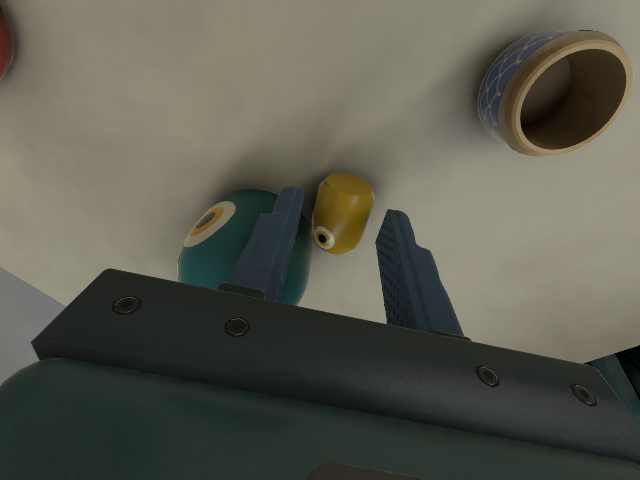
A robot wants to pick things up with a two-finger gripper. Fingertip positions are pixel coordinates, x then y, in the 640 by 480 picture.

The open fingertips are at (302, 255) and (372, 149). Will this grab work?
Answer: No

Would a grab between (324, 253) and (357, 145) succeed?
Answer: No

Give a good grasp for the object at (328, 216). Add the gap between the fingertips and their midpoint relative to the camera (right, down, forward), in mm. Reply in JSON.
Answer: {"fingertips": [[307, 151], [365, 250]], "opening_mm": 70, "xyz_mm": [11, -20, 175]}

